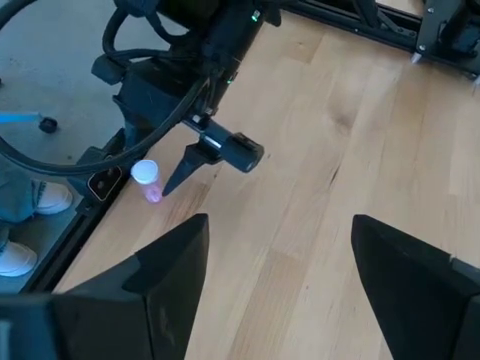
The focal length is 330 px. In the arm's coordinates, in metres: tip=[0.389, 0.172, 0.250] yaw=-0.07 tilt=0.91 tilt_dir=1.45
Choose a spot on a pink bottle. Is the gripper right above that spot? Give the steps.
Pink bottle: at (144, 171)
Going straight down, the gripper lands at: (244, 329)
Offset right in the picture ≈ -0.110 m
Offset up in the picture ≈ 0.143 m
Picture right, in the arm's axes = (cos(yaw), sin(yaw)) = (cos(-0.07), sin(-0.07)) = (0.998, -0.070)
Picture up, in the arm's axes = (-sin(yaw), cos(yaw)) = (0.070, 0.998)
Move = offset right × picture right + offset up × picture up = -0.110 × (0.998, -0.070) + 0.143 × (0.070, 0.998) = (-0.100, 0.150) m
New position = tip + move = (0.389, 0.172) + (-0.100, 0.150) = (0.289, 0.322) m
Distance to move = √((-0.100)² + 0.150²) = 0.180 m
Lined up (within 0.02 m)? 0.180 ≥ 0.02, so no
